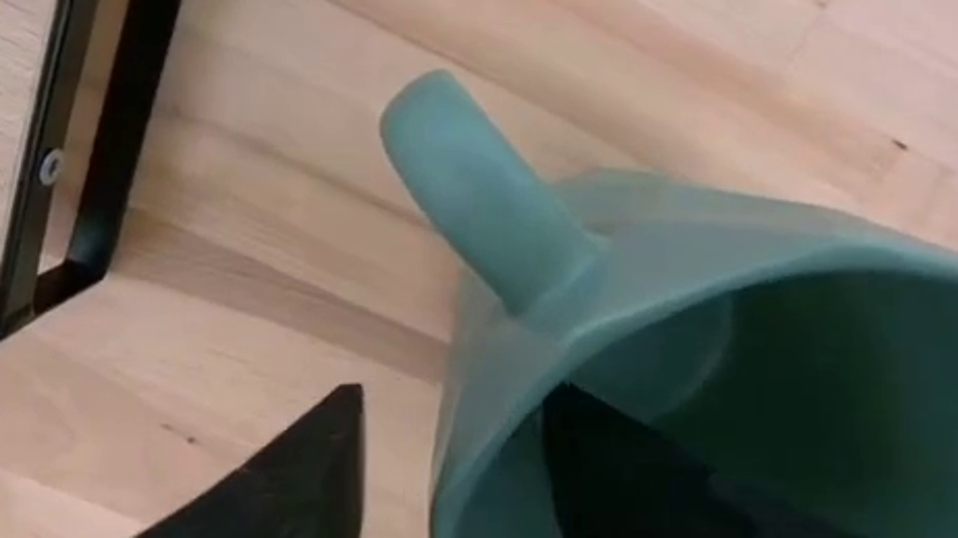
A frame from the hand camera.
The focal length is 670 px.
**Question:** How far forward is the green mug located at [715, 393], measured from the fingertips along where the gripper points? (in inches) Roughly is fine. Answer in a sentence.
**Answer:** Along where the gripper points, the separation between its tips and the green mug located at [715, 393] is 2 in.

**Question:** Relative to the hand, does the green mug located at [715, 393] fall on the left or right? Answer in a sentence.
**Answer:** To line up with the green mug located at [715, 393], the gripper must shift right.

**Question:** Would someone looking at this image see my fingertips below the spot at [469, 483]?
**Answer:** No.

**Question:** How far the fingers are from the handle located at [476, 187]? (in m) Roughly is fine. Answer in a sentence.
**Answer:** The distance separating the handle located at [476, 187] from the fingertips is 0.04 m.

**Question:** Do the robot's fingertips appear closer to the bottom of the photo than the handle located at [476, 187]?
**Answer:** Yes.

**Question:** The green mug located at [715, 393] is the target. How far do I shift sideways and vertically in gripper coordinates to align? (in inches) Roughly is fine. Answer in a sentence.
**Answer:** The sideways and vertical offset from the gripper's axis to the green mug located at [715, 393] is 3 in right and 1 in down.

